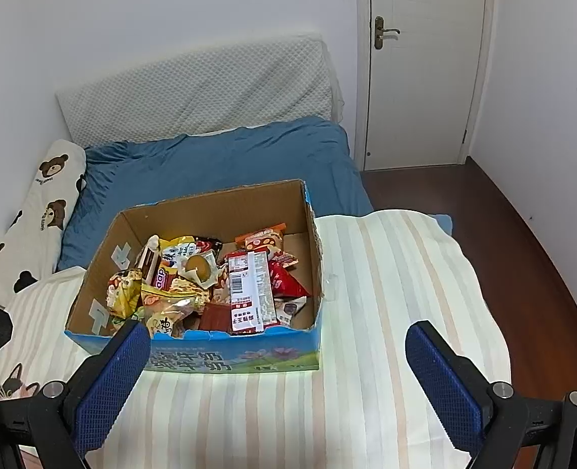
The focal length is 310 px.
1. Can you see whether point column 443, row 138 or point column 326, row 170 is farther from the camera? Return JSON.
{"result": "point column 443, row 138"}
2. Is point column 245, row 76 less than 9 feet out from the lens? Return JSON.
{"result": true}
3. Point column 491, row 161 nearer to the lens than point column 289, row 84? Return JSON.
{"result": false}
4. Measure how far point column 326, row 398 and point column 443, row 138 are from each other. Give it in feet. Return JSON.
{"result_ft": 6.4}
